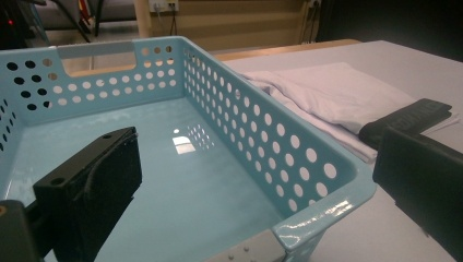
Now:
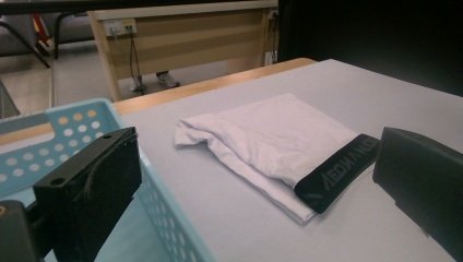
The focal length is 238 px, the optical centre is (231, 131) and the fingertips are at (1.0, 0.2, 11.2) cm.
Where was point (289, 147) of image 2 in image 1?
[349, 103]
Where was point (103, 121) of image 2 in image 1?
[176, 59]
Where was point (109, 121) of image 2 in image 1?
[182, 59]
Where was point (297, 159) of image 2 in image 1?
[358, 112]
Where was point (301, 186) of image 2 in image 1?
[367, 129]
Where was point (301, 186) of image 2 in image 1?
[368, 128]
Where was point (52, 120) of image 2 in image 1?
[136, 50]
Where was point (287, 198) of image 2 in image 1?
[351, 139]
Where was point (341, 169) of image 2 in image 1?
[405, 123]
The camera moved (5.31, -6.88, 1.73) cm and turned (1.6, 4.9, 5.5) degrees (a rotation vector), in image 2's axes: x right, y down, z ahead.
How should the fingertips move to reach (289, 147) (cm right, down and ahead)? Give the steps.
Match in image 1: (349, 103)
Lens distortion: small
Corrected for the turn = (349, 103) rotated by (-1.6, -4.9, -5.5) degrees = (322, 101)
Parallax in y = 101 − 147 = -46 px
Pixels from centre = 101 − 131 = -30 px
Depth = (focal length × move down − pixels from centre × move ahead) / parallax = (238 × (-6.88) − (-30) × 1.73) / (-46) = (-1637.44 − (-51.9)) / (-46) = -1585.54 / (-46) = 34.5 cm
Right of the camera = (x − centre x) × depth / focal length = (289 − 231) × 34.5 / 238 = 8.4 cm
Down from the camera = (y − centre y) × depth / focal length = (147 − 131) × 34.5 / 238 = 2.3 cm
From the fingertips = (right, down, depth) − fingertips = (8.4, 2.3, 34.5) − (1.0, 0.2, 11.2) = (7.4, 2.1, 23.3) cm
Would the fingertips close on that exact spot? no
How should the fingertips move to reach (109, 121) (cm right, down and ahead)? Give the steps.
Match in image 1: (182, 59)
Lens distortion: small
Corrected for the turn = (182, 59) rotated by (-1.6, -4.9, -5.5) degrees = (154, 71)
Parallax in y = 71 − 121 = -50 px
Pixels from centre = 71 − 131 = -60 px
Depth = (focal length × move down − pixels from centre × move ahead) / parallax = (238 × (-6.88) − (-60) × 1.73) / (-50) = (-1637.44 − (-103.8)) / (-50) = -1533.64 / (-50) = 30.7 cm
Right of the camera = (x − centre x) × depth / focal length = (109 − 231) × 30.7 / 238 = -15.7 cm
Down from the camera = (y − centre y) × depth / focal length = (121 − 131) × 30.7 / 238 = -1.3 cm
From the fingertips = (right, down, depth) − fingertips = (-15.7, -1.3, 30.7) − (1.0, 0.2, 11.2) = (-16.7, -1.5, 19.5) cm
Would the fingertips close on that exact spot? no
